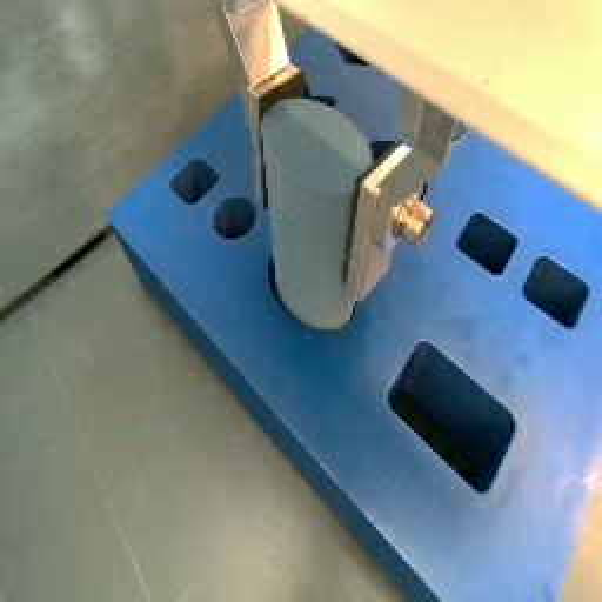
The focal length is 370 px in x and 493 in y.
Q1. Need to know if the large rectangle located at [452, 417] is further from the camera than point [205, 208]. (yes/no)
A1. no

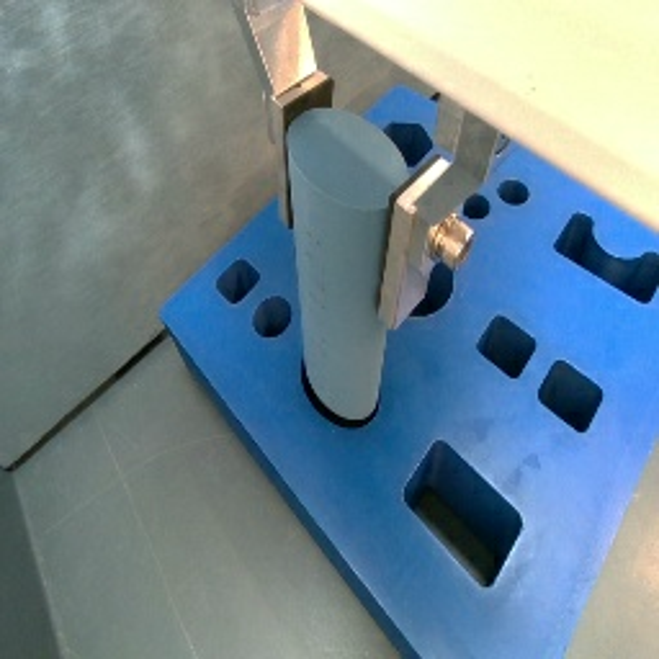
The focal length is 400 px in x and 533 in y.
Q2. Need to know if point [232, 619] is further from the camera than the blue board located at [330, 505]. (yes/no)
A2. yes

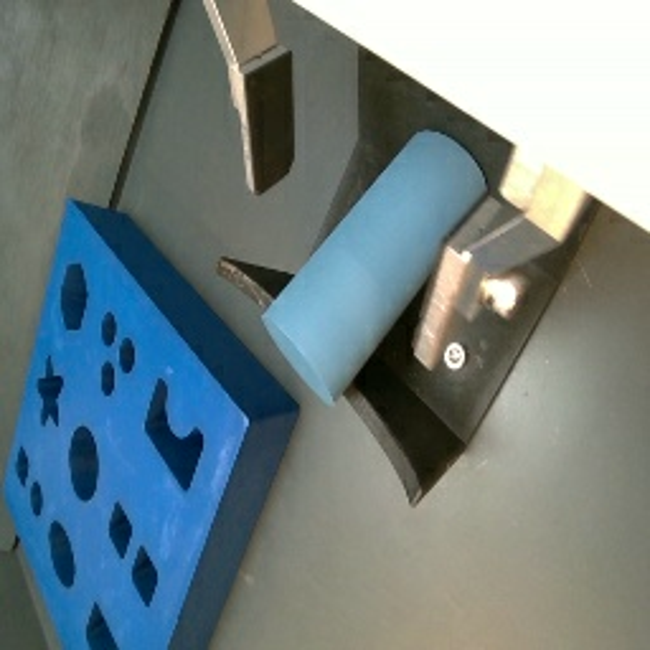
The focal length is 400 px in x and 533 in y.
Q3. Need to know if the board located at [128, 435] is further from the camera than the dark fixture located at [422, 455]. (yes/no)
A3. yes

